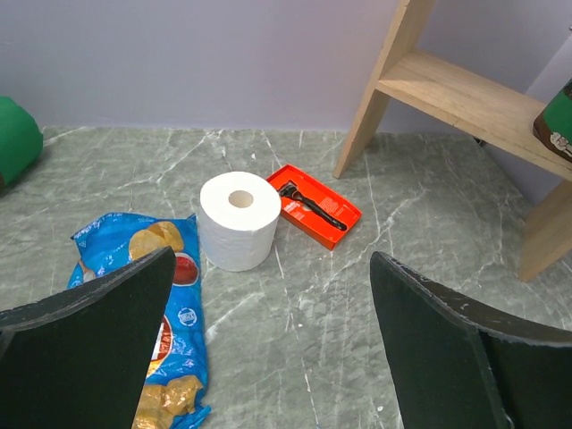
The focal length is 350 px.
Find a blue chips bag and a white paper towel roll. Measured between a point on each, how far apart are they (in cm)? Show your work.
Blue chips bag: at (116, 239), depth ≈ 46.8 cm
White paper towel roll: at (239, 212), depth ≈ 46.7 cm
Difference in the image plane ≈ 16.9 cm
Depth difference = 46.8 − 46.7 = 0.1 cm
Total distance = √(difference in the image plane² + depth difference²) = √(16.9² + 0.1²) = 16.9 cm
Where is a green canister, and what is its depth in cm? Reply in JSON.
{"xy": [21, 136], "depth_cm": 52.7}
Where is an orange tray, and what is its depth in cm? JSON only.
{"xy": [334, 205], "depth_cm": 63.5}
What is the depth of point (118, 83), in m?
0.632
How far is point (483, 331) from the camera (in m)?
0.066
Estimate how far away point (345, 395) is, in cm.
43.7
